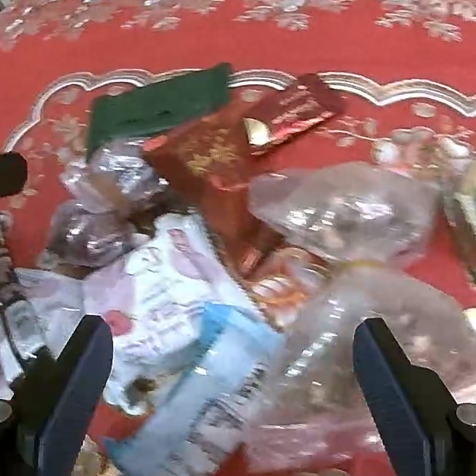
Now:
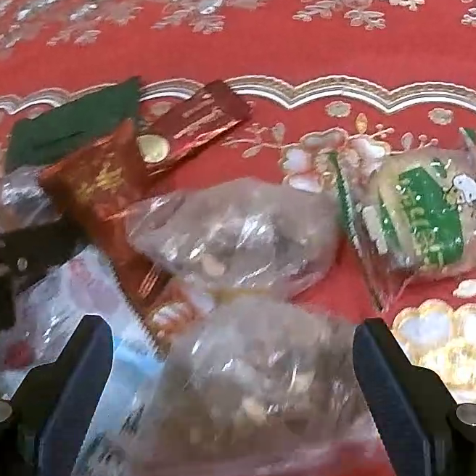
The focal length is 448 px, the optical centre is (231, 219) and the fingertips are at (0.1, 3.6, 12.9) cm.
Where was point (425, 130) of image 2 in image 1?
out of view
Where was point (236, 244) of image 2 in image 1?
[359, 219]
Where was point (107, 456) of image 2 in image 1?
[217, 421]
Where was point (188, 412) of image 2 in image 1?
[308, 375]
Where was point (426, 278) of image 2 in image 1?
out of view
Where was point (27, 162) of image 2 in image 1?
[116, 136]
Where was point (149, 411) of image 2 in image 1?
[268, 374]
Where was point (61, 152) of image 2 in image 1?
[154, 129]
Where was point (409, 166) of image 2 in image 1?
out of view
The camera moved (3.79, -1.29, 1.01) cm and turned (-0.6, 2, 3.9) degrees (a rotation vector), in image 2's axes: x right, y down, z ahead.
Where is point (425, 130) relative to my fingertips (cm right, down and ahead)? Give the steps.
In image 1: out of view, so can't triangulate
Depth by eye: about 18.9 cm
Right of the camera: about 8.9 cm
Down from the camera: about -4.1 cm
From the fingertips = (right, down, depth) - fingertips = (8.9, -4.1, 18.9) - (0.1, 3.6, 12.9) = (8.8, -7.7, 6.0) cm
Between the fingers? no
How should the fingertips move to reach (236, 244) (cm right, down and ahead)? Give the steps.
In image 1: (359, 219)
Lens distortion: small
Corrected for the turn = (359, 219) rotated by (0.6, -2, -3.9) degrees = (342, 206)
Shift in x = 342 - 236 = 106 px
Pixels from centre = 342 - 231 = 111 px
Depth = (focal length * move right - pixels from centre * move ahead) / shift = (448 * 3.79 - 111 * 1.01) / 106 = (1697.92 - 112.11) / 106 = 1585.81 / 106 = 15.0 cm
Right of the camera = (x - centre x) * depth / focal length = (236 - 231) * 15.0 / 448 = 0.2 cm
Down from the camera = (y - centre y) * depth / focal length = (244 - 219) * 15.0 / 448 = 0.8 cm
From the fingertips = (right, down, depth) - fingertips = (0.2, 0.8, 15.0) - (0.1, 3.6, 12.9) = (0.1, -2.8, 2.1) cm
Between the fingers? no
